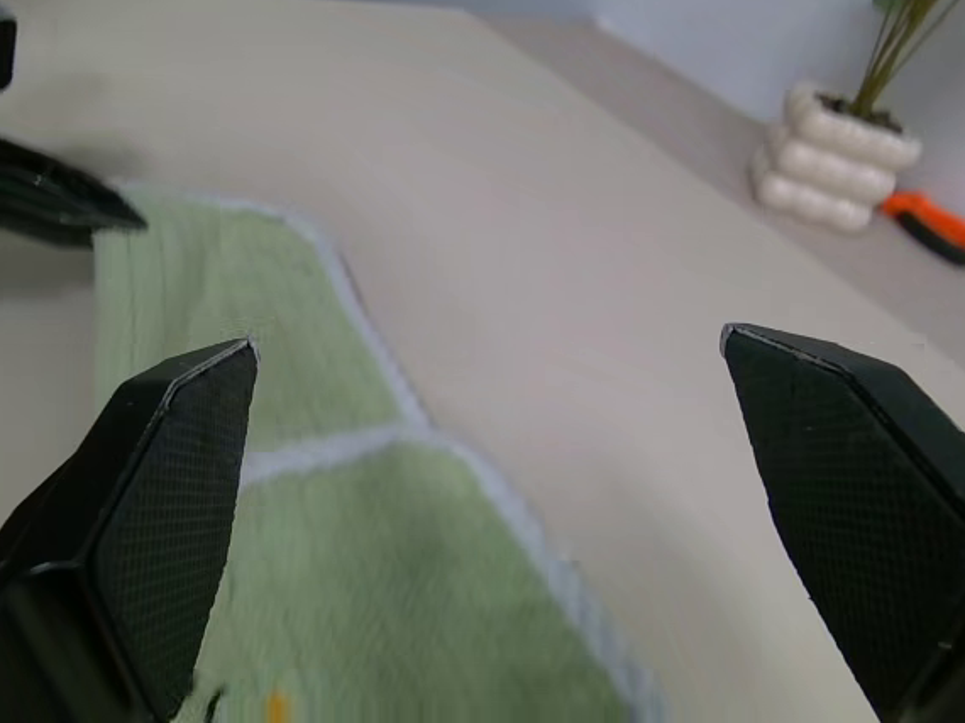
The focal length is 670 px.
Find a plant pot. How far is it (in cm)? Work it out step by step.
Pixel: (827, 165)
Opposite edges: (767, 134), (888, 195)
Span in the image = √((888 - 767)² + (195 - 134)²) = 136 px
Real span ≈ 9.6 cm
Distance from the camera = focal length × real span / span in the image = 670 × 9.6 / 136 = 47.3 cm
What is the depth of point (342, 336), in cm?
28.3
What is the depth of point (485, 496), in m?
0.234
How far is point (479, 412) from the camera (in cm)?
26.7
